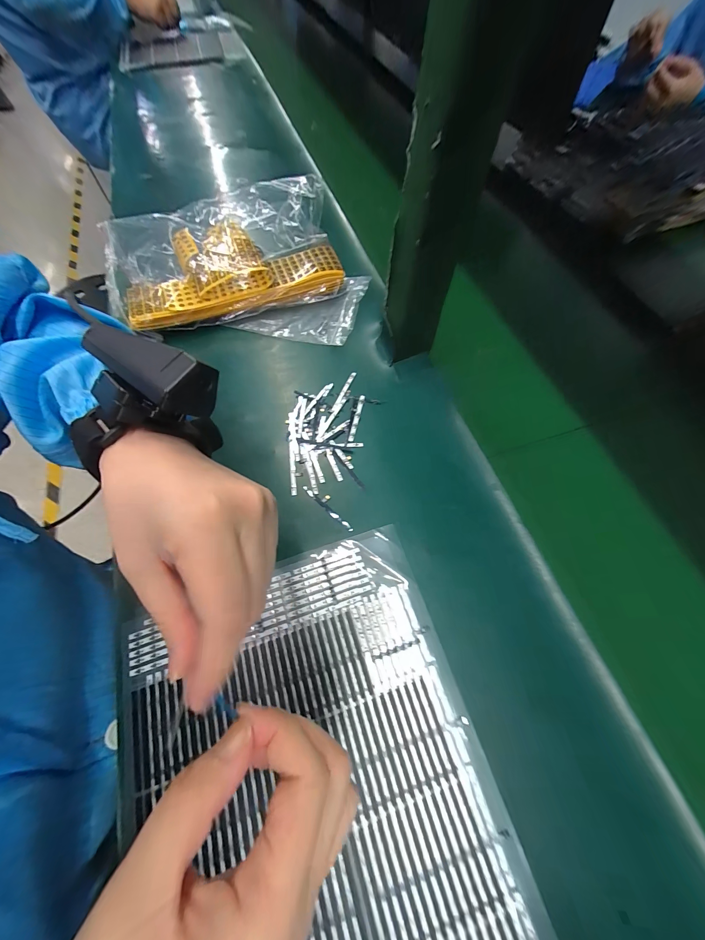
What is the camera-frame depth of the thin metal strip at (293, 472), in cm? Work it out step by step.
Opposite edges: (291, 441), (294, 496)
Actual size across the view ≈ 5.5 cm
Apparent size = sqrt((294 - 291)^2 + (496 - 441)^2) = 55 px
Focal length ≈ 300 px
Distance = focal length * actual size / apparent size = 300 * 5.5 / 55 = 30.0 cm
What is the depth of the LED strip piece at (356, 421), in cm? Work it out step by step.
Opposite edges: (362, 394), (349, 442)
Actual size across the view ≈ 5.3 cm
Apparent size = sqrt((362 - 349)^2 + (442 - 394)^2) = 50 px
Distance = focal length * actual size / apparent size = 300 * 5.3 / 50 = 31.8 cm
